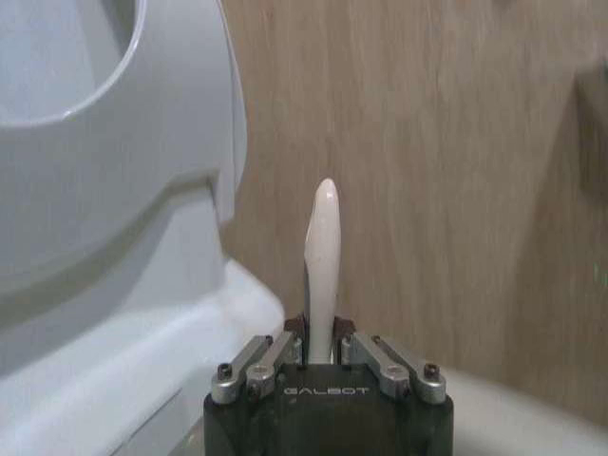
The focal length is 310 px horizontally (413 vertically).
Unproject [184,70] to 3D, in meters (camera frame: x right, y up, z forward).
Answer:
(-0.095, 0.097, 0.244)

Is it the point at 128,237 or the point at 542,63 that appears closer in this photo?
the point at 128,237

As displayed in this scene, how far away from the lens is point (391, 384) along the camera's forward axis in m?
0.12

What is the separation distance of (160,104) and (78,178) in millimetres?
68

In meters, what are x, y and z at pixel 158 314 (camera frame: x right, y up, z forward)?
(-0.116, -0.049, 0.245)

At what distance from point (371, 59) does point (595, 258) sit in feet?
1.27

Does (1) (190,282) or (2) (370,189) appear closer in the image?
(1) (190,282)

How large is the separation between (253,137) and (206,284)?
0.39 metres

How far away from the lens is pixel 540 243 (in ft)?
1.44

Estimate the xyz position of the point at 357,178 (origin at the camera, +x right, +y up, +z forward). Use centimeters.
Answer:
(9.6, 7.3, 54.5)

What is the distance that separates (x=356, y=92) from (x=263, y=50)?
7.80 inches

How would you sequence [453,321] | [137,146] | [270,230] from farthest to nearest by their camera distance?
[270,230]
[453,321]
[137,146]

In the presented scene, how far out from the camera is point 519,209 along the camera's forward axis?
0.45 metres

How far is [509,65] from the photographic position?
0.43 m

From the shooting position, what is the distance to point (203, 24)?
0.27m

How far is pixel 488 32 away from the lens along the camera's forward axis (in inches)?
17.03

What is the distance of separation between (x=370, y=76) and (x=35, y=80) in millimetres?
438

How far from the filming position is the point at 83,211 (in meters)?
0.19

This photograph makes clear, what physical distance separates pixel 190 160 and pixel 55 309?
121 millimetres

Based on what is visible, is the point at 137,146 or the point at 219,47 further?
the point at 219,47

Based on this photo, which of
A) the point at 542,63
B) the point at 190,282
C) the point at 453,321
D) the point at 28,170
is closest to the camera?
the point at 28,170

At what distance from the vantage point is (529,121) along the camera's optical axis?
426 millimetres

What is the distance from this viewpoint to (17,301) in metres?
0.18
